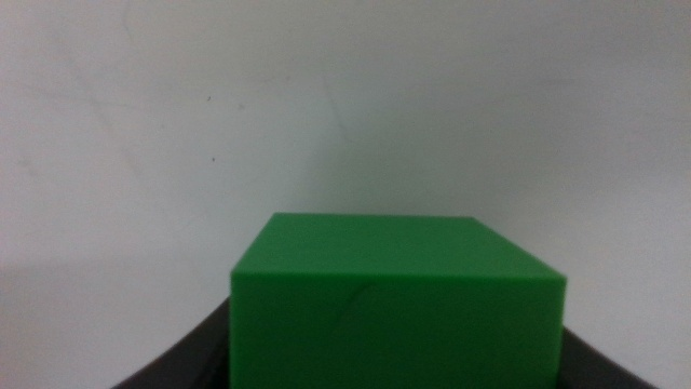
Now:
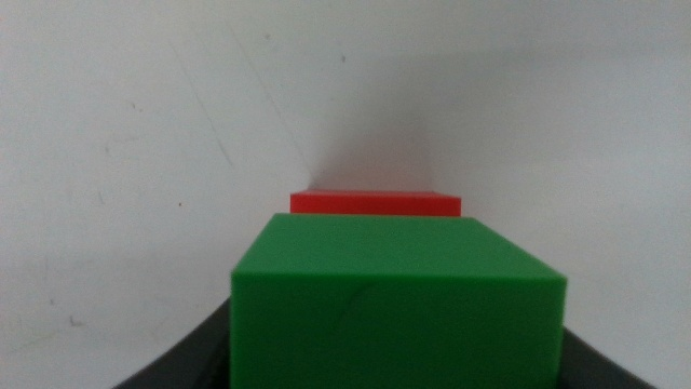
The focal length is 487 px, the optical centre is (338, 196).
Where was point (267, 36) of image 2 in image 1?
out of view
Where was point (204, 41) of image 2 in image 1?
out of view
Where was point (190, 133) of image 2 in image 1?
out of view
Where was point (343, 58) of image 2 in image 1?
out of view
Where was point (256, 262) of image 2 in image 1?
on the gripper
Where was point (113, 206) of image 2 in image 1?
out of view
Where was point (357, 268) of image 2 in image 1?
on the gripper
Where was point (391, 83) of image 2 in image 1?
out of view
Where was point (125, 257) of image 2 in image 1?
out of view
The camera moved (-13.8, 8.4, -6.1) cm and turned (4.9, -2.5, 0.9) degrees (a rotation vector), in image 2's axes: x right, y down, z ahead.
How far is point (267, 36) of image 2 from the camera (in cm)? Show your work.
Same point in image 1: out of view, so can't triangulate
Depth by eye ≈ 18.5 cm
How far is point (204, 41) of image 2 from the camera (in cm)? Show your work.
Same point in image 1: out of view, so can't triangulate
Depth by eye ≈ 18.5 cm
